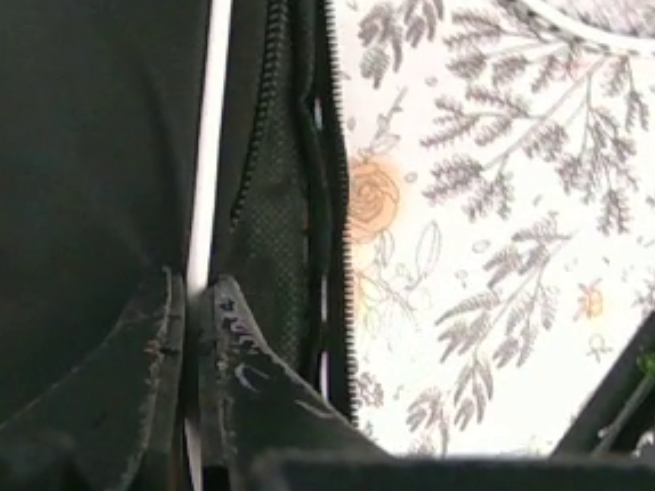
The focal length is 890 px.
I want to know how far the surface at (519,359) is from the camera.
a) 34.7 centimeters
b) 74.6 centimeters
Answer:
a)
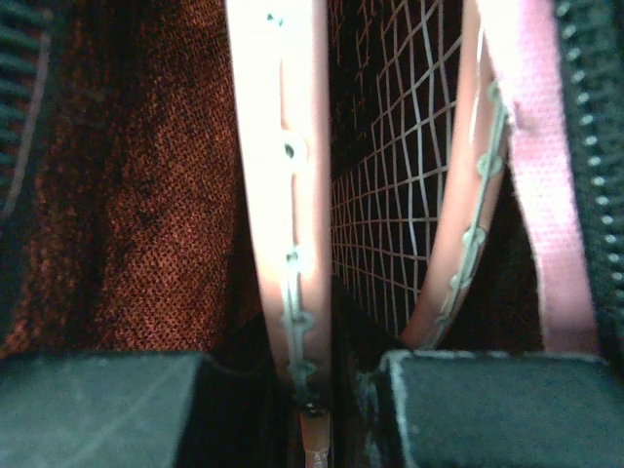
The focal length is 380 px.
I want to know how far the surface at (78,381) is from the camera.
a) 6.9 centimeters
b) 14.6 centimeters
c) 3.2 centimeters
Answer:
c)
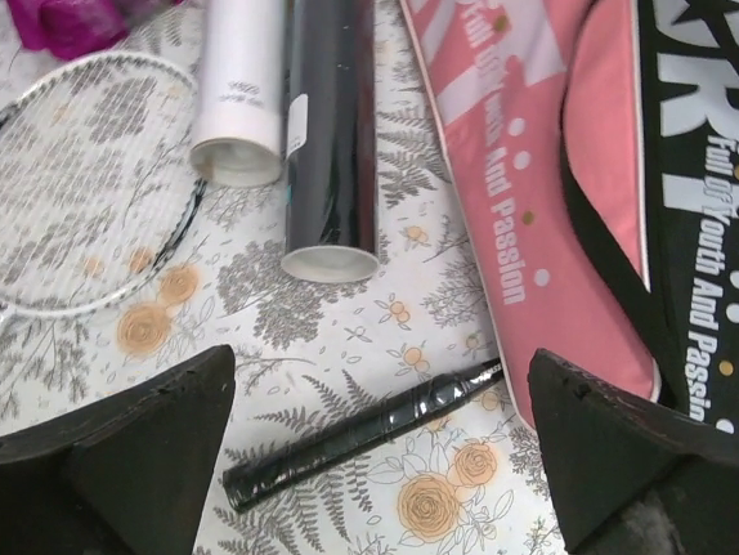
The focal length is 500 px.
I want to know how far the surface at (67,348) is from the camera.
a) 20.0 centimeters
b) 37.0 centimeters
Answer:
b)
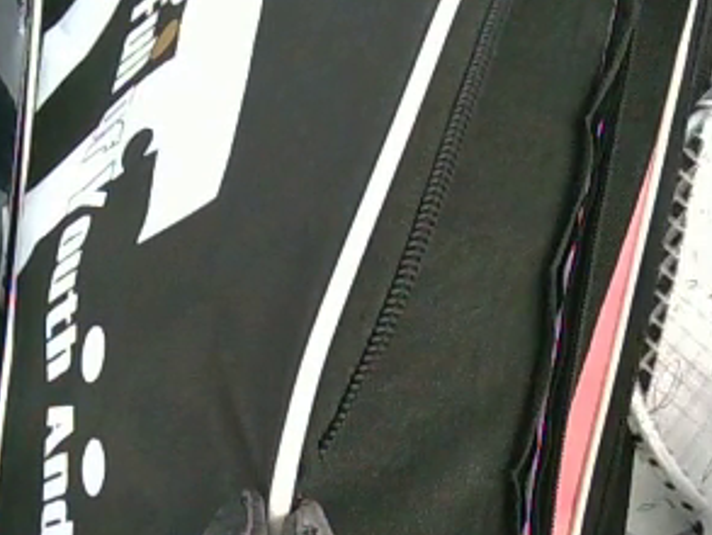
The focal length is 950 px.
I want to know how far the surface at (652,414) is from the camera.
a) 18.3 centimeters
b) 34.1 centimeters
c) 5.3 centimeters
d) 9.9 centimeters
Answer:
b)
